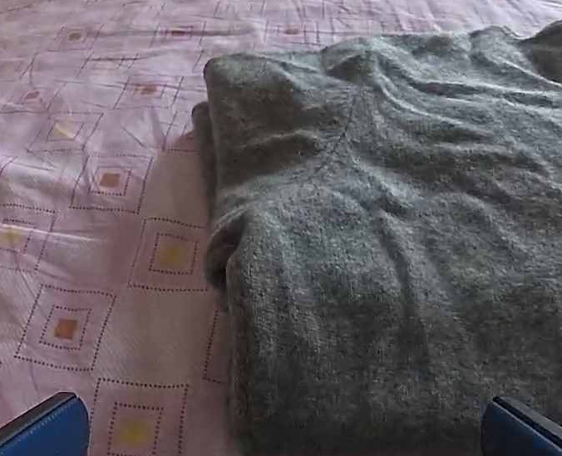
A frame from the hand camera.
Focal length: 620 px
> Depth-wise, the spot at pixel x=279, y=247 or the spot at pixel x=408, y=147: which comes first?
spot at pixel x=279, y=247
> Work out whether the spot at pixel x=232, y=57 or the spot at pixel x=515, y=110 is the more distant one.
spot at pixel x=232, y=57
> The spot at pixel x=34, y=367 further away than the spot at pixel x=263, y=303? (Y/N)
Y
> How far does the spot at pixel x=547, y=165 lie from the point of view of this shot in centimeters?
22.4
